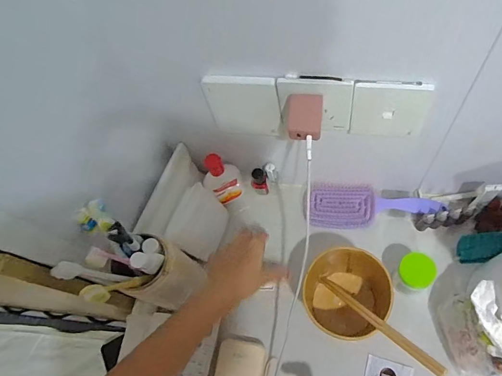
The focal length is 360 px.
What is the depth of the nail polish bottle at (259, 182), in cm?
60.1
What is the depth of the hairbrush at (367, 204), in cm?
58.1
